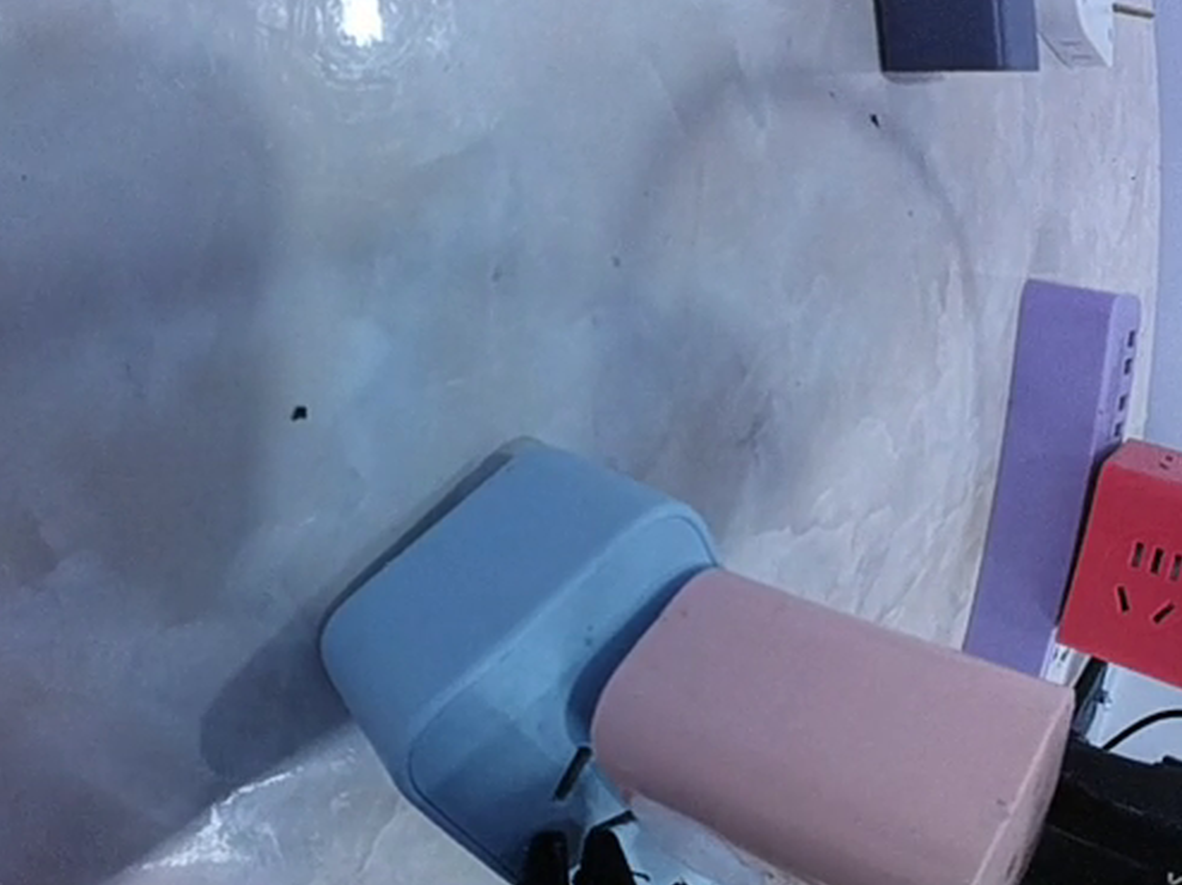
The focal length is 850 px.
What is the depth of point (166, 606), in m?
0.09
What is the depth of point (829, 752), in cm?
6.9
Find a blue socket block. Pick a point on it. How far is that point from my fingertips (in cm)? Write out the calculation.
Where the fingertips would meet: at (570, 862), depth ≈ 9.4 cm
Blue socket block: at (474, 651), depth ≈ 8.2 cm
Ahead = object depth - fingertip depth = 8.2 - 9.4 = -1.2 cm
Right of the fingertips ≈ -1.0 cm
Down from the fingertips ≈ -3.0 cm
Distance = sqrt(ahead^2 + right^2 + down^2) = sqrt((-1.2)^2 + (-1.0)^2 + (-3.0)^2) = 3.4 cm
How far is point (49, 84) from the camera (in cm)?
6.5
